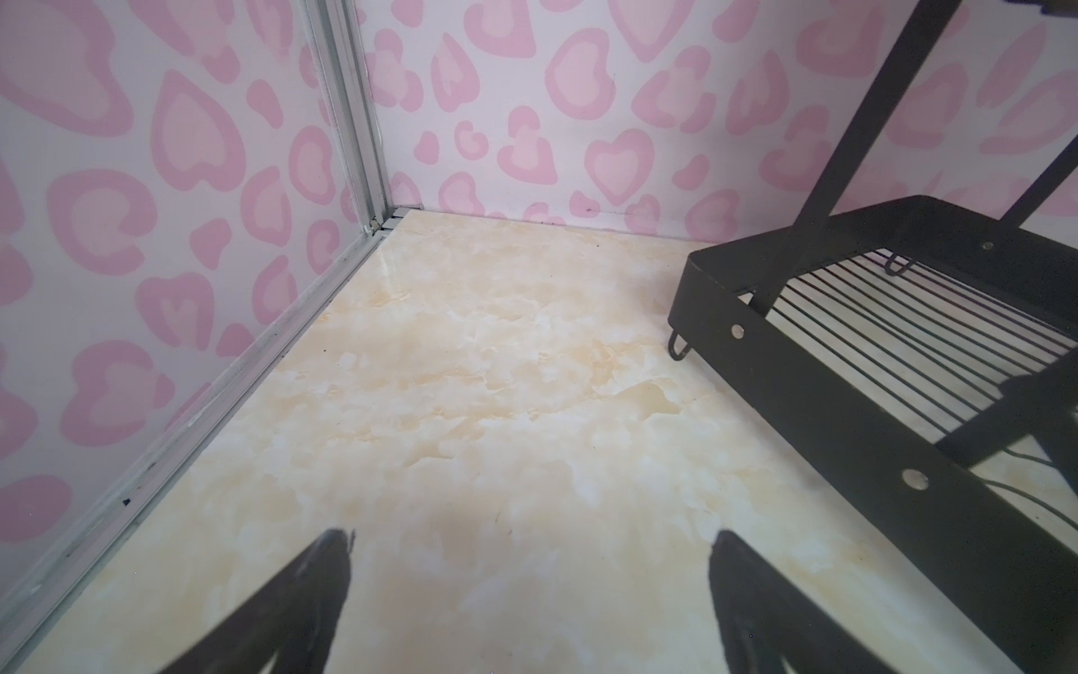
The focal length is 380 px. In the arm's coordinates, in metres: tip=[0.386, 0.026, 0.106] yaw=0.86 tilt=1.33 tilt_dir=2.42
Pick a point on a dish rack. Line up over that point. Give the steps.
Dish rack: pixel (885, 324)
Where the gripper would land: (517, 652)
Gap right in the image ~ 0.292 m
Gap up in the image ~ 0.194 m
Image right, in the arm's axes = (cos(yaw), sin(yaw)) = (cos(0.86), sin(0.86)) = (0.652, 0.758)
Image up, in the arm's axes = (-sin(yaw), cos(yaw)) = (-0.758, 0.652)
Move = gap right * image right + gap up * image up = 0.292 * (0.652, 0.758) + 0.194 * (-0.758, 0.652) = (0.043, 0.348) m
New position = tip + move = (0.386, 0.026) + (0.043, 0.348) = (0.429, 0.374) m
Distance to move = sqrt(0.043**2 + 0.348**2) = 0.351 m
Lined up before moving (within 0.02 m)? 0.351 >= 0.02, so no
